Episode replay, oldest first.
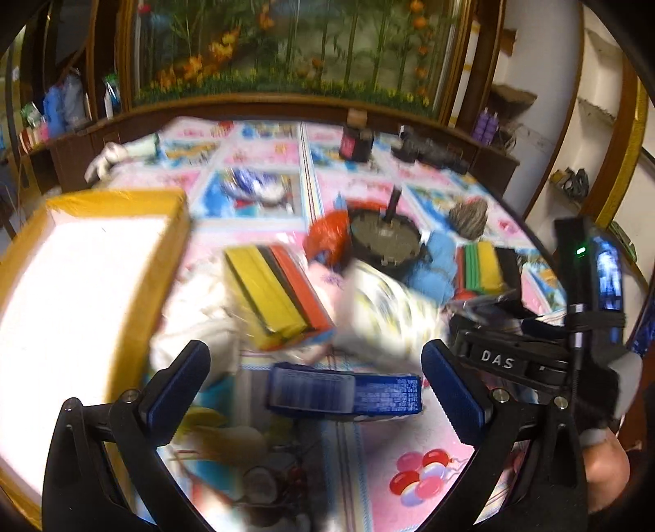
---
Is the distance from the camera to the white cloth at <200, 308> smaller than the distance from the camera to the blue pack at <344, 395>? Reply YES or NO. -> NO
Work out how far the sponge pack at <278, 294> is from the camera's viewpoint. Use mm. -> 145 mm
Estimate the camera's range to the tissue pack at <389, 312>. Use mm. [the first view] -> 137 mm
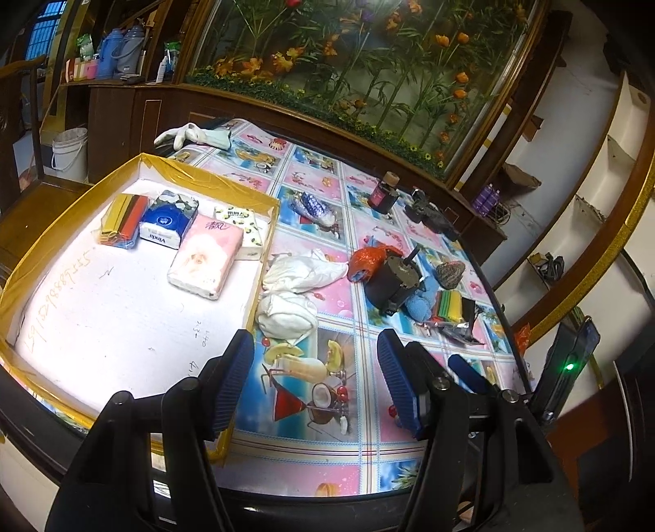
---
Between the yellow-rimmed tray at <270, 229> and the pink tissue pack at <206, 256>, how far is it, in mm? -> 94 mm
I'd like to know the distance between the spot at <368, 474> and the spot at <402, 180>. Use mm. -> 1523 mm
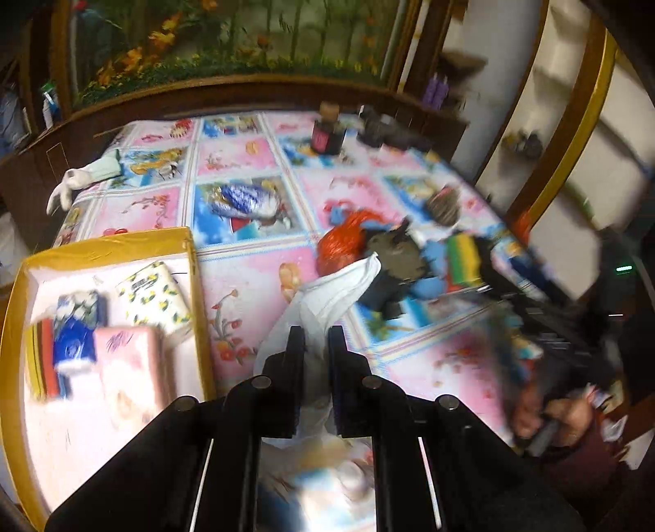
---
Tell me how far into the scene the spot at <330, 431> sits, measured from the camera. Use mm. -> 165 mm
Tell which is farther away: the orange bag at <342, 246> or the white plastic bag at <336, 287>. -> the orange bag
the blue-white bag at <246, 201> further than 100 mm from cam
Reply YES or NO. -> YES
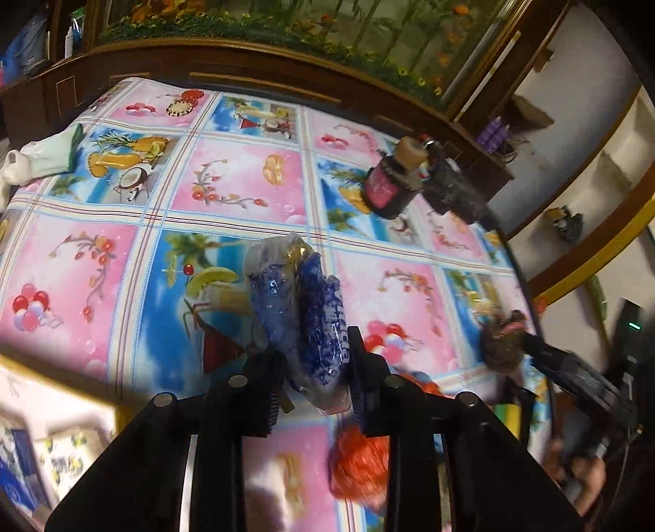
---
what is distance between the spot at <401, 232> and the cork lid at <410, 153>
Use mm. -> 97 mm
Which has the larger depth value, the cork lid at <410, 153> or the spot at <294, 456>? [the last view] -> the cork lid at <410, 153>
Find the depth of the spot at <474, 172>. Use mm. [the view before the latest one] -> 1374 mm
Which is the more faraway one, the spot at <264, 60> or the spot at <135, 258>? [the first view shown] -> the spot at <264, 60>
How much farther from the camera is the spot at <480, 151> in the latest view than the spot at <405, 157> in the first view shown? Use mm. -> 567 mm
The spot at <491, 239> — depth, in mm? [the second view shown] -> 1476 mm
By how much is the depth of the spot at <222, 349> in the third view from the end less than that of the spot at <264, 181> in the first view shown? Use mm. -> 76 mm
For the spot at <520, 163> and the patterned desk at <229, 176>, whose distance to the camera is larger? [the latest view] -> the spot at <520, 163>
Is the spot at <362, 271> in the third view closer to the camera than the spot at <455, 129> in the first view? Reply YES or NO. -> YES
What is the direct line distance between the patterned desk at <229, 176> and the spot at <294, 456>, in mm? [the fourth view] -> 250 mm
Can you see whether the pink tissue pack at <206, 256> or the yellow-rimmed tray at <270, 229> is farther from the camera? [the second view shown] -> the yellow-rimmed tray
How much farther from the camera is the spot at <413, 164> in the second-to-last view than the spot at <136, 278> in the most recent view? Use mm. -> 329 mm
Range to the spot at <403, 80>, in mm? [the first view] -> 1062 mm
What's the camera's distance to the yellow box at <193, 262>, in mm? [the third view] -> 195 mm
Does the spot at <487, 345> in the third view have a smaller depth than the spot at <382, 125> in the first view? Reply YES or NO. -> YES
